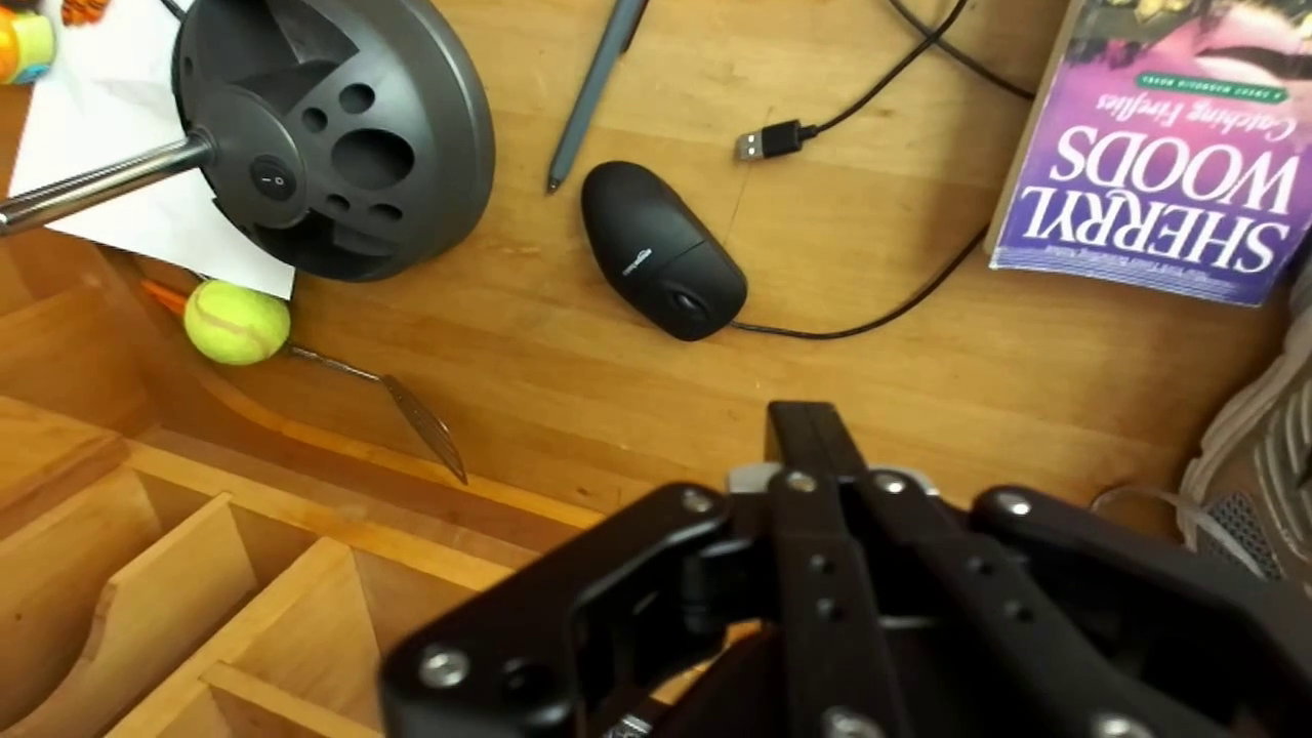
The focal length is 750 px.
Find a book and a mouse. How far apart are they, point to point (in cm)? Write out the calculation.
Book: pixel (1159, 163), depth ≈ 27.3 cm
Mouse: pixel (660, 246), depth ≈ 38.0 cm
Difference in the image plane ≈ 18.2 cm
Depth difference = 38.0 − 27.3 = 10.7 cm
Total distance = √(difference in the image plane² + depth difference²) = √(18.2² + 10.7²) = 21.1 cm
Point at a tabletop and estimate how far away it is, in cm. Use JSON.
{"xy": [944, 379], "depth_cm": 39.2}
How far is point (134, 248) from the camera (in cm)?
52.7
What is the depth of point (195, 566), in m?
0.391
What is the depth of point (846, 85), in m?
0.335
